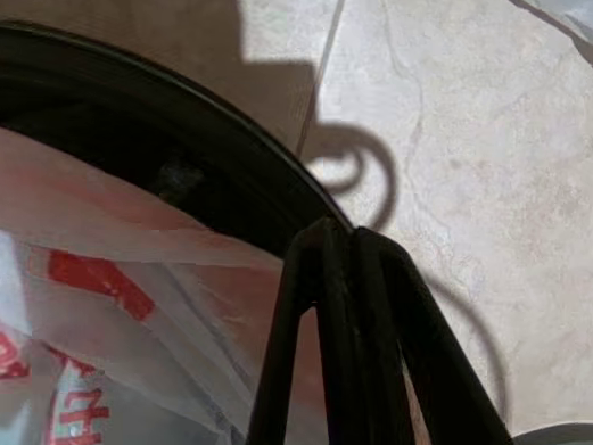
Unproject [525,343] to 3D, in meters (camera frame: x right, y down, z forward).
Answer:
(0.154, 0.082, 0.494)

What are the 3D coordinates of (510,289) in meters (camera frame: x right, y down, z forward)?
(0.140, 0.045, 0.484)

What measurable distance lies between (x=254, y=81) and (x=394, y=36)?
0.087 m

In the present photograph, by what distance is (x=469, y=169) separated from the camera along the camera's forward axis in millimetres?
464

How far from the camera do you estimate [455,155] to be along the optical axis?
0.461 metres

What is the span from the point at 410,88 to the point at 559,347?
203 mm

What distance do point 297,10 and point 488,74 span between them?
0.121m

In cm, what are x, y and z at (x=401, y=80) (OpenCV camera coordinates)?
(6.2, -8.4, 44.9)

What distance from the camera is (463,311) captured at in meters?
0.485

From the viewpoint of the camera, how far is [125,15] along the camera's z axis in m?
0.435

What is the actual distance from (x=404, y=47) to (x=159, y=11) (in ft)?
0.473

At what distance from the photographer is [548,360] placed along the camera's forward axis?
497 millimetres

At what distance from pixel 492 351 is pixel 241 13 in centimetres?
27.0

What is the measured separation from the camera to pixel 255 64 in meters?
0.441

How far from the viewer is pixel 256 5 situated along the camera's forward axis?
0.438 m

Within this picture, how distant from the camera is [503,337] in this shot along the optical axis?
1.611 feet

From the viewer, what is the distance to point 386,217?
46.8 cm
